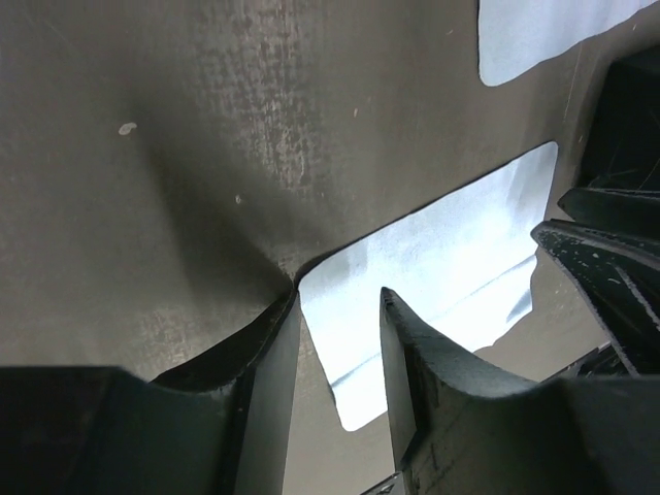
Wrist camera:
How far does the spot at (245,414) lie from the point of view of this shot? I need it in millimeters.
I'd say 63 mm.
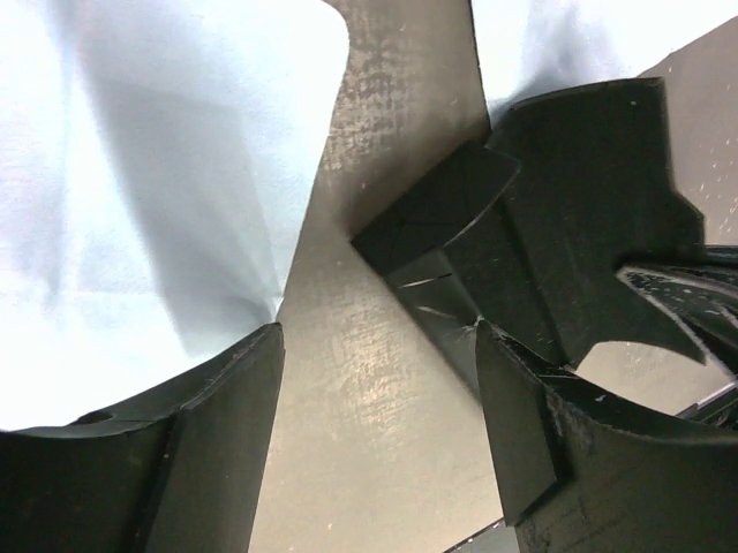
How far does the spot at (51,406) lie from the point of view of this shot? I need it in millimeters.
I'd say 132 mm.
